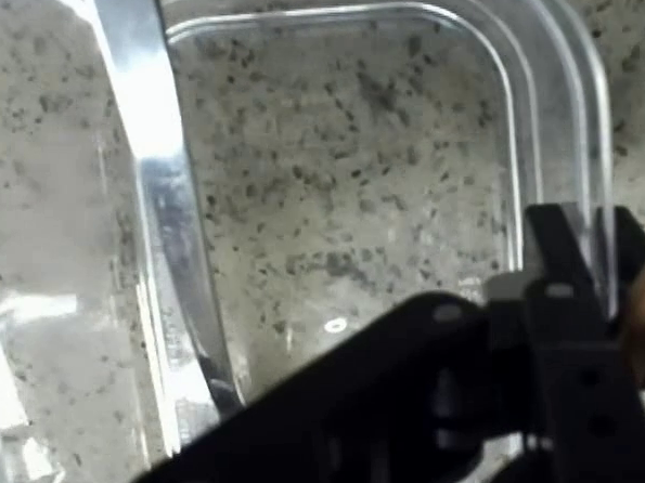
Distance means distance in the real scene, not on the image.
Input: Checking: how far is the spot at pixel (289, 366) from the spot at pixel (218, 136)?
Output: around 2.6in
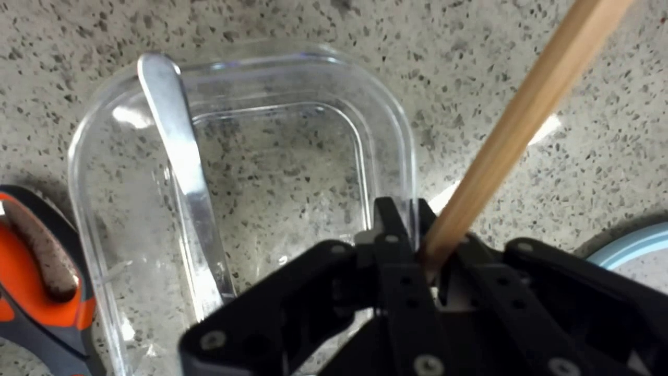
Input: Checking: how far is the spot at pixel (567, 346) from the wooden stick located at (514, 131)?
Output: around 2.0in
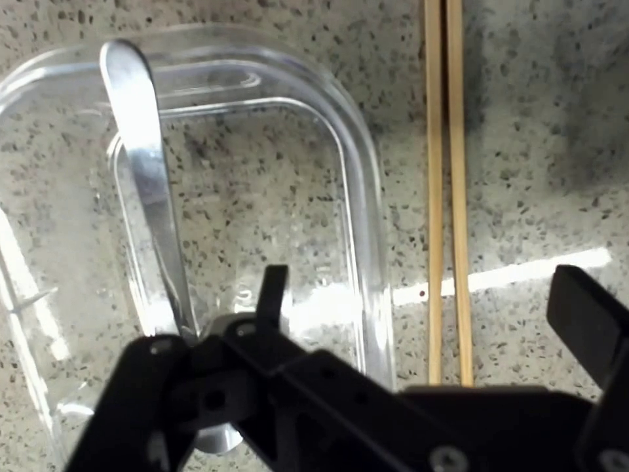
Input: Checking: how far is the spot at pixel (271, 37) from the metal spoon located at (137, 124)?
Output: around 2.8in
